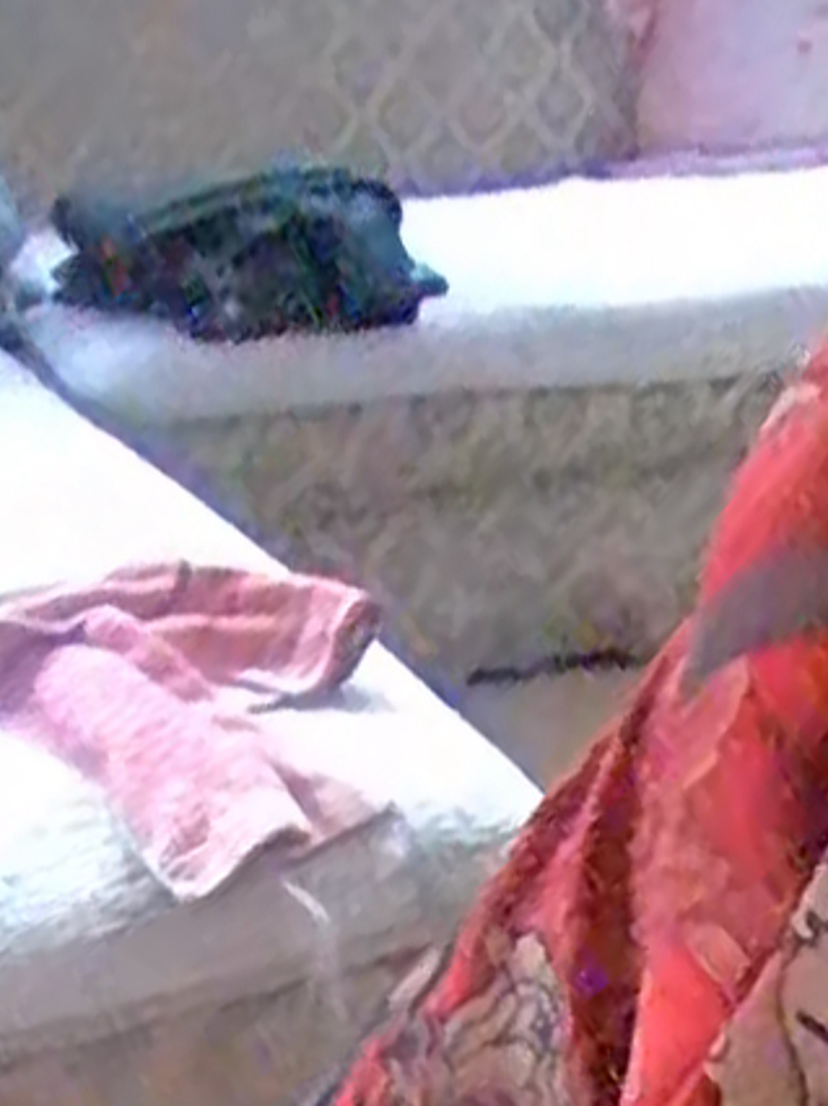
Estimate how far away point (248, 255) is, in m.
1.640
